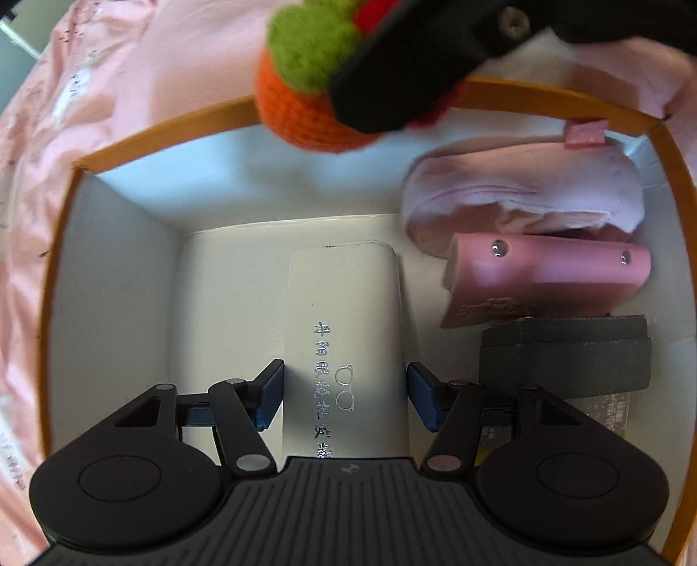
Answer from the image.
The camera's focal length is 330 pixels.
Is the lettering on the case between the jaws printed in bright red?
No, it's silvery.
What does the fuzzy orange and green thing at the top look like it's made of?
Knitted or crocheted yarn.
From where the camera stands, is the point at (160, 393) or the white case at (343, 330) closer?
the point at (160, 393)
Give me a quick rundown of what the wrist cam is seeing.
The gripper is over an open box with a white interior, with its jaws on either side of a pale case with Chinese characters and a glasses drawing. Along the right side of the box are a pink pouch, a pink snap case and a dark grey item. Pink fabric surrounds the box, and a fuzzy orange and green object hangs in at the top.
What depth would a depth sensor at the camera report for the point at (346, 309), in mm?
136 millimeters
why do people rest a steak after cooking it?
Resting lets the juices settle so less runs out when you cut it.
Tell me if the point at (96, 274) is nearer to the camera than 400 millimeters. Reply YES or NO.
YES
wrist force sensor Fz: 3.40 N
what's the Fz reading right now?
The wrist force sensor reads 3.40 N on Fz.
